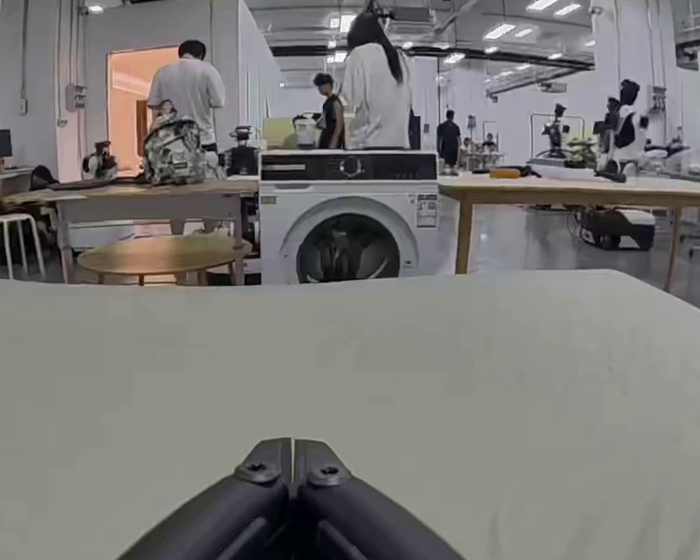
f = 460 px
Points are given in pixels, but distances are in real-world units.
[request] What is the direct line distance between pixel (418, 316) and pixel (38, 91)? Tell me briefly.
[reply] Going straight from pixel (418, 316) to pixel (38, 91) covers 6.387 m.
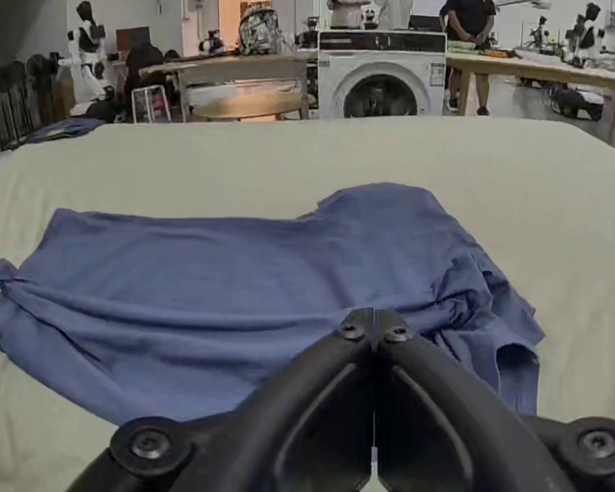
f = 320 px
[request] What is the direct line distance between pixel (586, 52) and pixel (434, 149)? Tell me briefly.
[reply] Going straight from pixel (586, 52) to pixel (434, 149) covers 4.034 m.
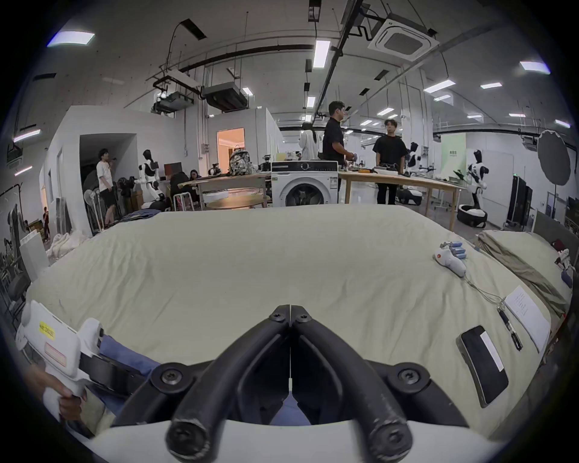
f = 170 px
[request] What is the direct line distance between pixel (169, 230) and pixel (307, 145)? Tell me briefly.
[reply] Going straight from pixel (169, 230) to pixel (307, 145) covers 2.860 m.
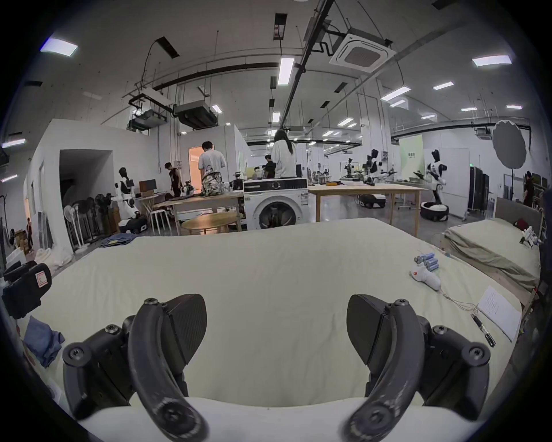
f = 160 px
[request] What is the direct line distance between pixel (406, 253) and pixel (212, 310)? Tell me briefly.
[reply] Going straight from pixel (406, 253) to pixel (212, 310) covers 0.753 m.
